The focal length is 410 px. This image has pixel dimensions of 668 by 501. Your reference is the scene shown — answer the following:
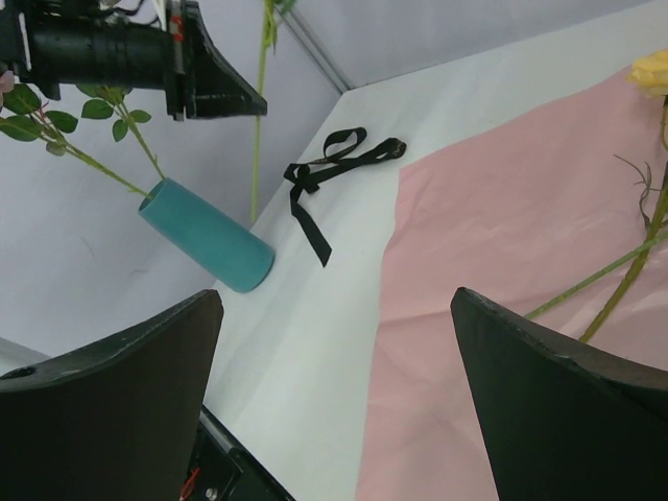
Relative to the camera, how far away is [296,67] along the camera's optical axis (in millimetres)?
902

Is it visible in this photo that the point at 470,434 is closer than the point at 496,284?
Yes

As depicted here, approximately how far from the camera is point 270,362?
1.829ft

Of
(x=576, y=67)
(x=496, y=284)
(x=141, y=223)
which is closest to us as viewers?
(x=496, y=284)

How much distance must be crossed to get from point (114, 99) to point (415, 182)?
0.419m

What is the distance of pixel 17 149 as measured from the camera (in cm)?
62.7

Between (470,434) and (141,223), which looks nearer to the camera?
(470,434)

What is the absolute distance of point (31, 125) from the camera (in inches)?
19.26

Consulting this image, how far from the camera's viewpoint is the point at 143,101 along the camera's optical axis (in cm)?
72.8

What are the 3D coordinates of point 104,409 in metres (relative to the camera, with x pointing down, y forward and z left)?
(0.030, 0.076, 0.044)

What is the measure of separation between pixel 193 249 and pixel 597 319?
530 mm

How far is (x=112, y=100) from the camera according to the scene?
528mm

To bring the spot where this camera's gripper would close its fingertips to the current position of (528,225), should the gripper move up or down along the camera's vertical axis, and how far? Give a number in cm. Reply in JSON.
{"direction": "up", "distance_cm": 4.6}

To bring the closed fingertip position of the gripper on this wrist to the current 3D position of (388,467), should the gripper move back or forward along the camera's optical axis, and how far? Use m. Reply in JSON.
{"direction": "forward", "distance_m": 0.217}

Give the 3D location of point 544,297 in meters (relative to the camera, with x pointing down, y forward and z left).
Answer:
(0.040, 0.367, -0.186)

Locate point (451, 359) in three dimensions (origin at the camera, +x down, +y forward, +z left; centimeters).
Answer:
(10.1, 39.0, -10.8)

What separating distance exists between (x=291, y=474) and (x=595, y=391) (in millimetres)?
432

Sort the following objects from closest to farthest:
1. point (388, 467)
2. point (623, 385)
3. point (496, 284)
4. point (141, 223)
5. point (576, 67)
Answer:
point (623, 385)
point (388, 467)
point (496, 284)
point (576, 67)
point (141, 223)

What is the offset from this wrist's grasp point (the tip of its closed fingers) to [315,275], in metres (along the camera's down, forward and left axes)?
(0.015, 0.458, 0.033)

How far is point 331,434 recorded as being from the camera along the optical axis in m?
0.428

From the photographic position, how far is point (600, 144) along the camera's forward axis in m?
0.422

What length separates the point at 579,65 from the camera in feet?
1.692

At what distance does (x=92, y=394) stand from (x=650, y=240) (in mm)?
390

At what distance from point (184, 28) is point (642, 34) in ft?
1.689

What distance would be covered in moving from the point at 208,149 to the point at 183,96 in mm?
427

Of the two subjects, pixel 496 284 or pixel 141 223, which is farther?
pixel 141 223

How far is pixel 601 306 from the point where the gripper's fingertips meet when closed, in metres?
0.283
